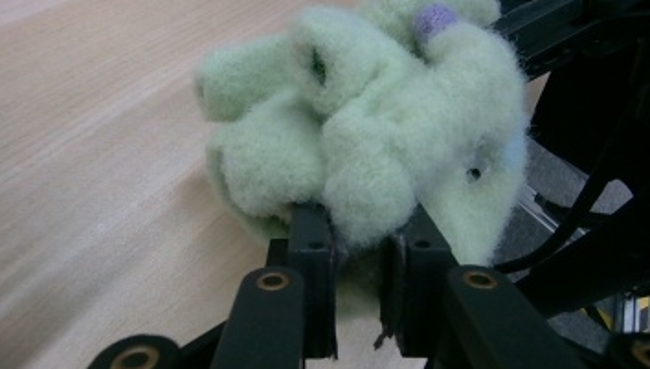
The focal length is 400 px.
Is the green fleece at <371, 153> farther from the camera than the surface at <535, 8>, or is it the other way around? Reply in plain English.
From the camera's viewpoint, the farther of the green fleece at <371, 153> and the surface at <535, 8> is the surface at <535, 8>.

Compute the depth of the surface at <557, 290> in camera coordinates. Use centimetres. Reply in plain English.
The camera sees the surface at <557, 290> at a depth of 40.8 centimetres.

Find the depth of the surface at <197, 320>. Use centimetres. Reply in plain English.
From the look of it, the surface at <197, 320> is 11.8 centimetres from the camera.

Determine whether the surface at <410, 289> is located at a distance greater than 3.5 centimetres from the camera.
yes

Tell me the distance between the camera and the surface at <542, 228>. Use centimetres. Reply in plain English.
From the lens, the surface at <542, 228> is about 117.4 centimetres away.

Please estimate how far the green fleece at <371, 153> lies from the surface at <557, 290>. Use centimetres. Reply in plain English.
The surface at <557, 290> lies at a distance from the green fleece at <371, 153> of about 41.9 centimetres.

